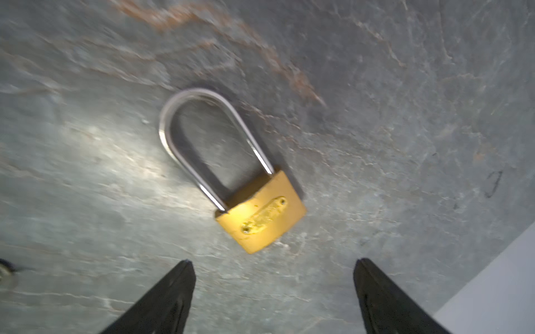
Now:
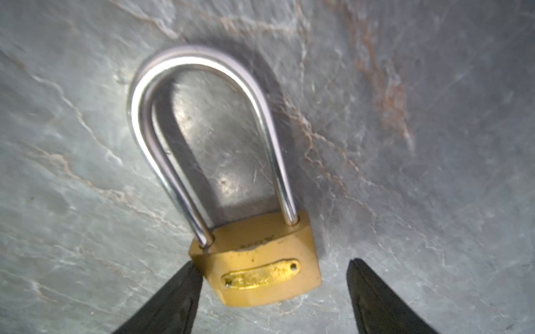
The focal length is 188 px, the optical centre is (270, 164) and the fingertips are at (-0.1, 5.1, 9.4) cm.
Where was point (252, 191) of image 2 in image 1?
[242, 165]
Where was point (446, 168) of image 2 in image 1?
[349, 109]
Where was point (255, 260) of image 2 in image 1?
[257, 204]
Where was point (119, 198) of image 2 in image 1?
[158, 202]
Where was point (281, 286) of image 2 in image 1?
[280, 220]
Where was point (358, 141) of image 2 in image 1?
[292, 111]
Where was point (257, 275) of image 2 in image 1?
[263, 216]
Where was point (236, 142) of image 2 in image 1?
[222, 136]
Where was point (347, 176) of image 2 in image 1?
[294, 134]
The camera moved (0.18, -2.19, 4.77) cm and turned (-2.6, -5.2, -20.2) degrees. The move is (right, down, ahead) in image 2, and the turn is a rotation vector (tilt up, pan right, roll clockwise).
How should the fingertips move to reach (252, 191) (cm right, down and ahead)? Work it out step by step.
Match in image 1: (242, 165)
Lens distortion: small
Without the rotation = (242, 165) rotated by (2.6, 5.2, 20.2) degrees = (262, 150)
Parallax in y = 150 - 191 = -41 px
Pixels from centre = 150 - 164 = -14 px
Depth = (focal length * move down - pixels from centre * move ahead) / parallax = (188 * (-2.19) - (-14) * 4.77) / (-41) = (-411.72 - (-66.78)) / (-41) = -344.94 / (-41) = 8.4 cm
Right of the camera = (x - centre x) * depth / focal length = (252 - 270) * 8.4 / 188 = -0.8 cm
Down from the camera = (y - centre y) * depth / focal length = (191 - 164) * 8.4 / 188 = 1.2 cm
From the fingertips = (right, down, depth) - fingertips = (-0.8, 1.2, 8.4) - (-0.1, 5.1, 9.4) = (-0.7, -3.9, -1.0) cm
Between the fingers? no
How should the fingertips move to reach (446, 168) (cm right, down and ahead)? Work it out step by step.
Match in image 1: (349, 109)
Lens distortion: small
Without the rotation = (349, 109) rotated by (2.6, 5.2, 20.2) degrees = (387, 133)
Parallax in x = 387 - 446 = -59 px
Pixels from centre = 387 - 270 = 117 px
Depth = (focal length * move right - pixels from centre * move ahead) / parallax = (188 * 0.18 - 117 * 4.77) / (-59) = (33.84 - 558.09) / (-59) = -524.25 / (-59) = 8.9 cm
Right of the camera = (x - centre x) * depth / focal length = (446 - 270) * 8.9 / 188 = 8.3 cm
Down from the camera = (y - centre y) * depth / focal length = (168 - 164) * 8.9 / 188 = 0.2 cm
From the fingertips = (right, down, depth) - fingertips = (8.3, 0.2, 8.9) - (-0.1, 5.1, 9.4) = (8.4, -4.9, -0.5) cm
Between the fingers? no
